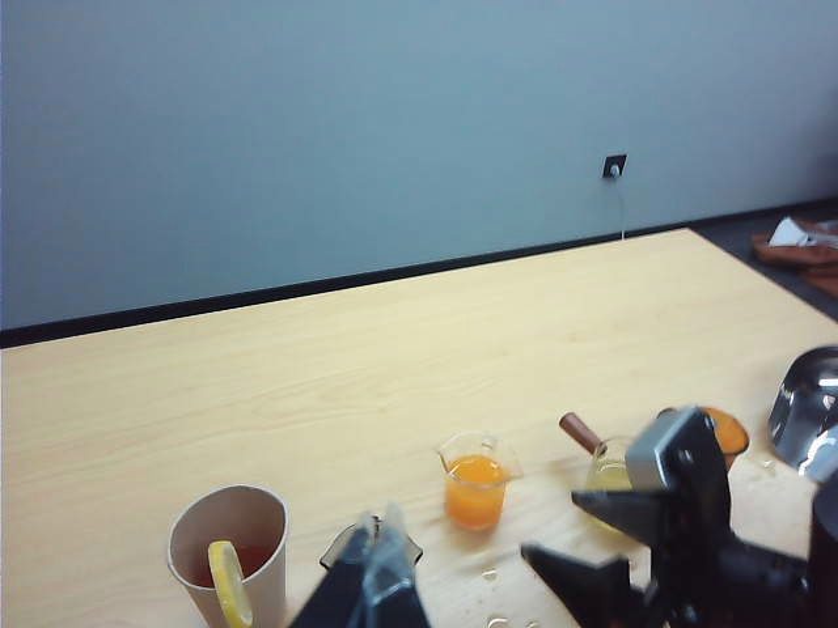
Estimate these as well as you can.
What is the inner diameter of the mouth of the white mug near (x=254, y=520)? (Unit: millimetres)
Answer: about 70 millimeters
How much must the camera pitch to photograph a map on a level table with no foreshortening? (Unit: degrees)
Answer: about 55 deg
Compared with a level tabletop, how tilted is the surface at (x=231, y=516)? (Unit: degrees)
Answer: about 81 deg
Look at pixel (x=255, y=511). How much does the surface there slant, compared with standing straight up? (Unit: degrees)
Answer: about 10 deg
